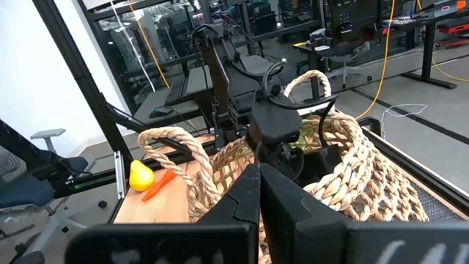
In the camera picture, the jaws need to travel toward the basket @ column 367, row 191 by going down.
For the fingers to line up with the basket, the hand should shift 4.8 inches to the right.
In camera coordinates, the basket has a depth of 9.8 inches.
